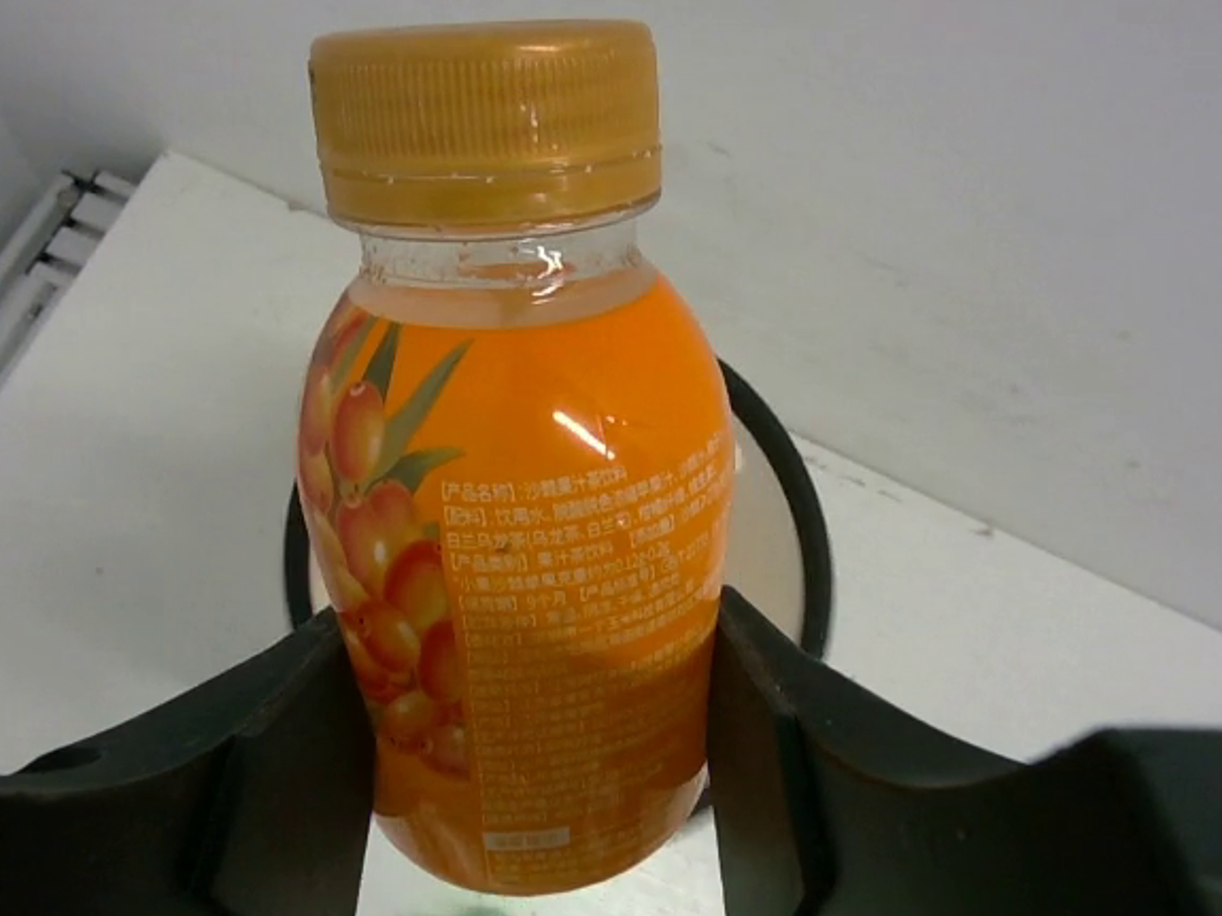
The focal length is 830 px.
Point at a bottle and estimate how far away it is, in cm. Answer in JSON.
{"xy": [517, 430], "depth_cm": 9.3}
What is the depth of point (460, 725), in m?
0.110
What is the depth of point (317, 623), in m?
0.121
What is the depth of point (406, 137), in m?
0.088
